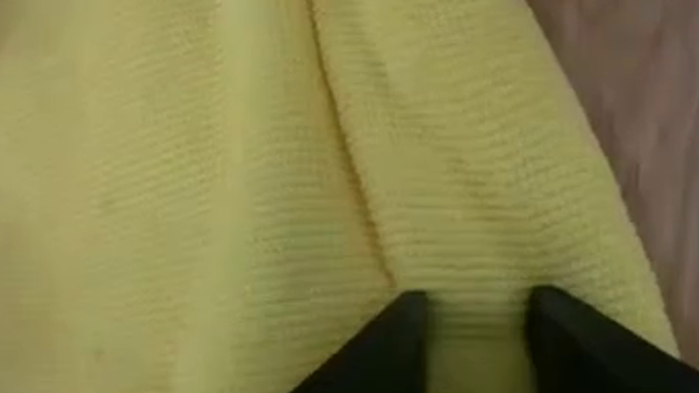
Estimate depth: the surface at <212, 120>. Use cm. 14.4 centimetres.
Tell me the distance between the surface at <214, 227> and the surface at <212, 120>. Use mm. 23 millimetres.
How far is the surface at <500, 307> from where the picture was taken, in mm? 113 millimetres.
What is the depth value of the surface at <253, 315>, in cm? 12.6 centimetres.
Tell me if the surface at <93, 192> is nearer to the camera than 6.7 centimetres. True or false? False.
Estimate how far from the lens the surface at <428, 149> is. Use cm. 12.1 centimetres.
